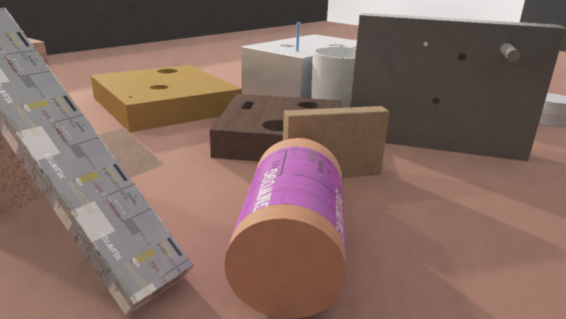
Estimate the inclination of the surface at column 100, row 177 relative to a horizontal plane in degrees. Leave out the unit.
37

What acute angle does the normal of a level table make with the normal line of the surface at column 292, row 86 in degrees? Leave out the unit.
90

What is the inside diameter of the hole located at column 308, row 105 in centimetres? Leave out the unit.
2.7

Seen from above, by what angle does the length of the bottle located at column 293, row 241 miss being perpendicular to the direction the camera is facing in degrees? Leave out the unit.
84

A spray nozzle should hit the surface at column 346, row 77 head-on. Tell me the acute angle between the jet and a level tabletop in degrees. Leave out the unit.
1

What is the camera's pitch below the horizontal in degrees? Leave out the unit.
24

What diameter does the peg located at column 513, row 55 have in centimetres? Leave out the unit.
1.1

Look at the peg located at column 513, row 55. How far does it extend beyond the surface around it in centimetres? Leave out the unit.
4.0

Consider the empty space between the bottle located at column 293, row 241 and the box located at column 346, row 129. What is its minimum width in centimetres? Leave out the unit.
0.5

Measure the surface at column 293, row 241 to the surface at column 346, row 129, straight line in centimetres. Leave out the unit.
19.3

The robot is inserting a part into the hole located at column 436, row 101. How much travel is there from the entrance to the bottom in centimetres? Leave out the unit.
0.7

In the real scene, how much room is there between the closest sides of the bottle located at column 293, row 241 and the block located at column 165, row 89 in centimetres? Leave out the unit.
20.4

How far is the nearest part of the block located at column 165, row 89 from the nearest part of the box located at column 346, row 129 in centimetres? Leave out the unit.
18.5

